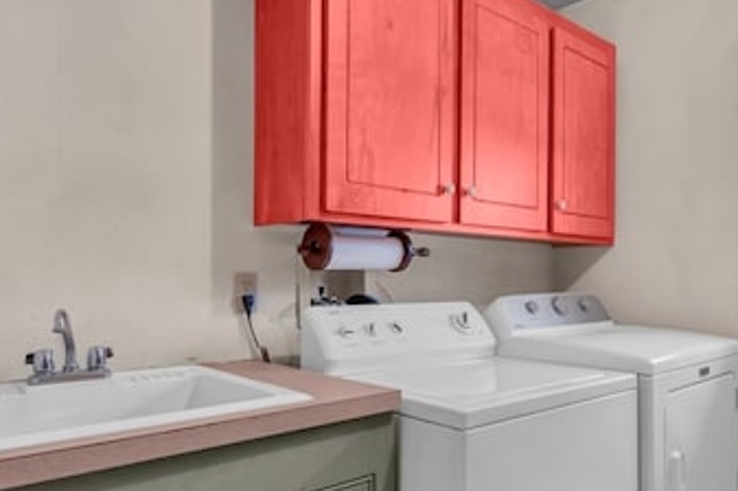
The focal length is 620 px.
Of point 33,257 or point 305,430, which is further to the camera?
point 33,257

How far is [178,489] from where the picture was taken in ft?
3.43

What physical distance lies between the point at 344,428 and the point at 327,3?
113 cm

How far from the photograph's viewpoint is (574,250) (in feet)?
9.39

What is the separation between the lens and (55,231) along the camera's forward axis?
164cm

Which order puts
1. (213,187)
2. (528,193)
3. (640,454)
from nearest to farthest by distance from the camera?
(640,454), (213,187), (528,193)

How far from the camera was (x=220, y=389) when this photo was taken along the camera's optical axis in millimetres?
1516

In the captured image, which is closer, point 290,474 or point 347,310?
point 290,474

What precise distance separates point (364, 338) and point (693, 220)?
1.50m

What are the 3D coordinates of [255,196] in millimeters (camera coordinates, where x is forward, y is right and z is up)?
(1960, -337, 139)

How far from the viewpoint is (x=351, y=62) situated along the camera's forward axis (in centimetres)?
177

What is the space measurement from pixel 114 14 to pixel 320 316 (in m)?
0.96

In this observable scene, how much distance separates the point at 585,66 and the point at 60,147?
194cm

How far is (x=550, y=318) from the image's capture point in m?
2.25

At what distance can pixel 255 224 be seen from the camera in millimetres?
1965

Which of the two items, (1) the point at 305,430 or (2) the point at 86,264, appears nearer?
(1) the point at 305,430

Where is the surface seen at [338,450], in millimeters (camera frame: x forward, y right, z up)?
(1262, -60, -433)

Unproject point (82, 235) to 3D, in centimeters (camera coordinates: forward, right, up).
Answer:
(167, -72, 1)

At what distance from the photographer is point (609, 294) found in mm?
2679

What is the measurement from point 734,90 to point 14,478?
2.56m

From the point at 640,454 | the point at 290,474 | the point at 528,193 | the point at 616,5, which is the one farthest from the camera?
the point at 616,5

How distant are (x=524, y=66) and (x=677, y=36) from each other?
30.8 inches

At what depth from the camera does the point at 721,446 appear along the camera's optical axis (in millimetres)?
1915
